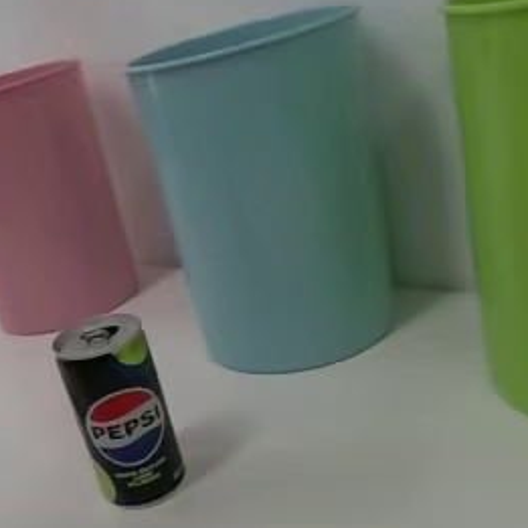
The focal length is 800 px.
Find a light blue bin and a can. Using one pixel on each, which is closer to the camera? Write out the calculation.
Light blue bin: pixel (270, 181), depth: about 50.2 cm
Can: pixel (112, 377), depth: about 42.9 cm
Depths: 42.9 < 50.2
Answer: can
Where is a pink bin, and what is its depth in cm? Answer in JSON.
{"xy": [27, 181], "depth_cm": 68.8}
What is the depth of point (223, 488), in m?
0.463
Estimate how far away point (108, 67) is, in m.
0.753
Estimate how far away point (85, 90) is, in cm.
71.5
